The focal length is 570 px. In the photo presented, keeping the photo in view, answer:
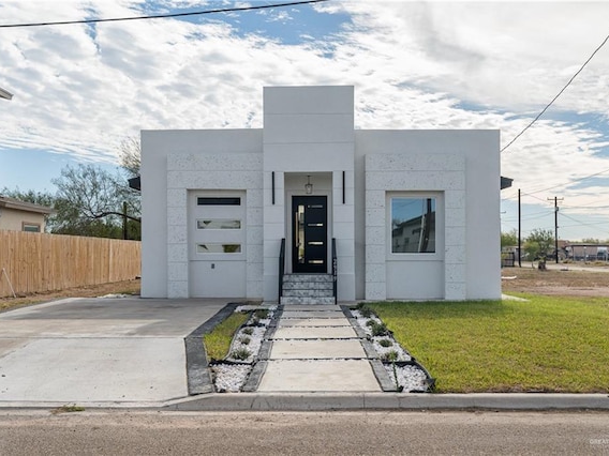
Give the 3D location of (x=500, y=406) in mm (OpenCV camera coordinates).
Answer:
(2049, 1870, 5914)

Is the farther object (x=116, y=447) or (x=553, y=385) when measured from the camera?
(x=553, y=385)

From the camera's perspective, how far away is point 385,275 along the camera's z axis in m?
14.5

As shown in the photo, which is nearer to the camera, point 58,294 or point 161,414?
point 161,414

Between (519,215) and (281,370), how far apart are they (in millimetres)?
49274

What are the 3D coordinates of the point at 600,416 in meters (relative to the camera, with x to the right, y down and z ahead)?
(2.97, 1.89, 5.65)

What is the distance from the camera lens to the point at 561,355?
7.60 m

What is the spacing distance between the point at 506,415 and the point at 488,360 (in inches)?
67.3

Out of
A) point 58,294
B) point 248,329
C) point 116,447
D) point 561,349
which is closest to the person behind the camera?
point 116,447

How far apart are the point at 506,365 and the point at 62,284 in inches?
671

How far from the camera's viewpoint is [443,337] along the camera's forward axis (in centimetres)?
892

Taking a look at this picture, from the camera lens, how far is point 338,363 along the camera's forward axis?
24.9ft

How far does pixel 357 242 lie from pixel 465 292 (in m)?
3.10

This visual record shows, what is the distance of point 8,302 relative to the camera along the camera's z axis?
14880mm

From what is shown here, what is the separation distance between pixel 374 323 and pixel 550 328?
3024mm

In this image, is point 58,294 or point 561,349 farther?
point 58,294

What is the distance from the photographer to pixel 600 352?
776 cm

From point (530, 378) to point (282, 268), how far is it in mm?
8276

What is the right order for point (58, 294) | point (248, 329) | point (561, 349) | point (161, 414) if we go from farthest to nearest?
point (58, 294) → point (248, 329) → point (561, 349) → point (161, 414)

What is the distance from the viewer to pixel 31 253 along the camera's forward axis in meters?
18.0

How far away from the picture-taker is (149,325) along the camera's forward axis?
1024 cm

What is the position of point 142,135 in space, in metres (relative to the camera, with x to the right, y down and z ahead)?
(-4.42, -2.52, 15.42)

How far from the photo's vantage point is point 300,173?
49.4ft
